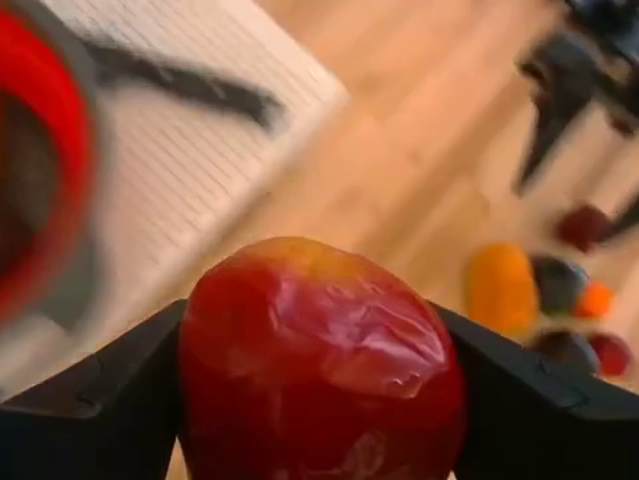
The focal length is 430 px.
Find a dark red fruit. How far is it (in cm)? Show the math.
Location: (583, 226)
Edge pixels: (569, 243), (597, 210)
Size in pixels = sqrt((597 - 569)^2 + (243 - 210)^2) = 43 px
Real size ≈ 4.4 cm
Distance from the camera = focal length * real size / size in pixels = 430 * 4.4 / 43 = 44.0 cm
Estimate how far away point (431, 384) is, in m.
0.07
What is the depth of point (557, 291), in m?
0.42
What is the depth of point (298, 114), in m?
0.30
